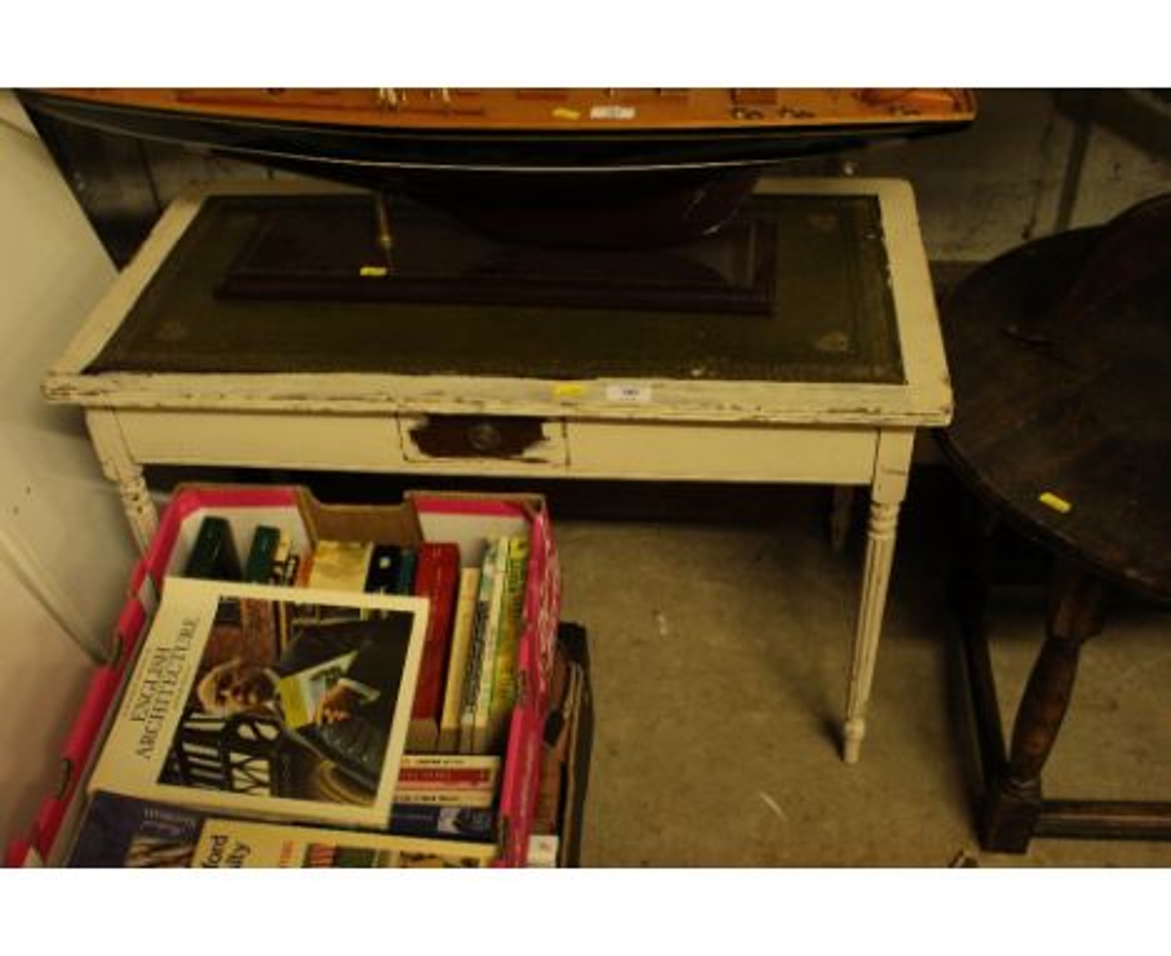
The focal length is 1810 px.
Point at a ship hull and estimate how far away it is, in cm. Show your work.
Location: (509, 166)
Edge pixels: (28, 106), (967, 121)
Apparent size = √((967 - 28)² + (121 - 106)²) = 939 px
Physical size ≈ 93.8 cm
Depth = focal length · physical size / apparent size = 1810 · 93.8 / 939 = 180.8 cm
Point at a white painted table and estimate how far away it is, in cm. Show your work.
Location: (549, 389)
Edge pixels: (46, 381), (947, 389)
Apparent size = √((947 - 46)² + (389 - 381)²) = 901 px
Physical size ≈ 88.1 cm
Depth = focal length · physical size / apparent size = 1810 · 88.1 / 901 = 177.0 cm
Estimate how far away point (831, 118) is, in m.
1.745
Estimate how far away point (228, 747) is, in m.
1.730
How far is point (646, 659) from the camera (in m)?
2.256
